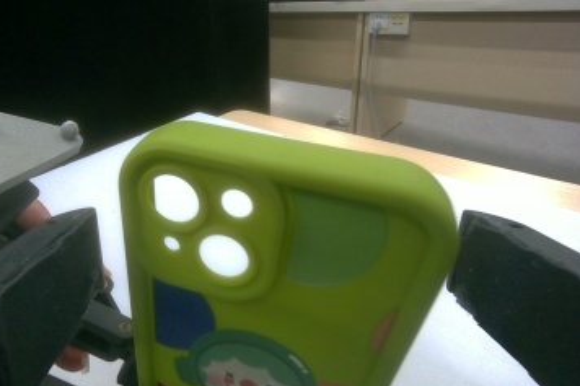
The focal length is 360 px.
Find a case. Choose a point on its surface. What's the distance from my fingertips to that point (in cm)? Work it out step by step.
Where the fingertips would meet: at (268, 216), depth ≈ 11.2 cm
Case: at (287, 269), depth ≈ 8.4 cm
Forward = object depth - fingertip depth = 8.4 - 11.2 = -2.8 cm
Right of the fingertips ≈ 0.2 cm
Down from the fingertips ≈ 1.1 cm
Straight-line distance = √(forward² + right² + down²) = √((-2.8)² + 0.2² + 1.1²) = 3.0 cm
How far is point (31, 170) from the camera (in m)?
0.100
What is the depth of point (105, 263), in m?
0.314
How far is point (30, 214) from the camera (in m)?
0.143
